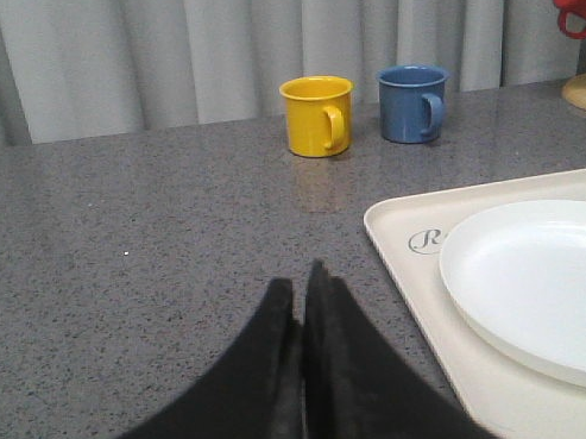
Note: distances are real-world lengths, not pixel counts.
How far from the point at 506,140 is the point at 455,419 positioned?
0.599 m

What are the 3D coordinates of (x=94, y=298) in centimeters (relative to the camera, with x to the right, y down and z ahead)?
(-14.2, 5.6, 42.9)

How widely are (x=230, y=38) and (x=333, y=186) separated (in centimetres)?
25.4

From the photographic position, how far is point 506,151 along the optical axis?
1.957 ft

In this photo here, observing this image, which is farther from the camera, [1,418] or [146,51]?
[146,51]

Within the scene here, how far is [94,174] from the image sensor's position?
628 millimetres

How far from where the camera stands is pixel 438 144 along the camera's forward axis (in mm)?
628

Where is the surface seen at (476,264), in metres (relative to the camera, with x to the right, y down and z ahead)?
(0.132, 0.032, 0.420)

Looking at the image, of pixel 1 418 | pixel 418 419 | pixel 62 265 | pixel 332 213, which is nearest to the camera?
pixel 418 419

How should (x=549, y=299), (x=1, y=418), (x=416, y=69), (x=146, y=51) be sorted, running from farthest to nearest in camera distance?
(x=146, y=51)
(x=416, y=69)
(x=549, y=299)
(x=1, y=418)

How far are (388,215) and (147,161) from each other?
0.293 metres

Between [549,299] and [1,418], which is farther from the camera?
[549,299]

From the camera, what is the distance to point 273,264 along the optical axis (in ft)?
1.471

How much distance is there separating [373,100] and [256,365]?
71.9cm

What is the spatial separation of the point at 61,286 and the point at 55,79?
0.336 m

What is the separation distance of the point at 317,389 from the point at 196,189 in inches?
19.27

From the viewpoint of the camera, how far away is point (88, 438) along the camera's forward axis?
1.049 feet

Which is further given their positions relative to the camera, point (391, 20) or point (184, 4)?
point (391, 20)

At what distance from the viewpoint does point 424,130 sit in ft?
2.024

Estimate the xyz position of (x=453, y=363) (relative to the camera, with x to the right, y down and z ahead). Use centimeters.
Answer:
(9.3, 8.3, 34.2)

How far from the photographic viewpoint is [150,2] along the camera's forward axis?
0.675 metres

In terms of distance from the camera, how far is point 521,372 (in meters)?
0.330

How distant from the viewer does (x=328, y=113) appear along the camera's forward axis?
0.583 meters
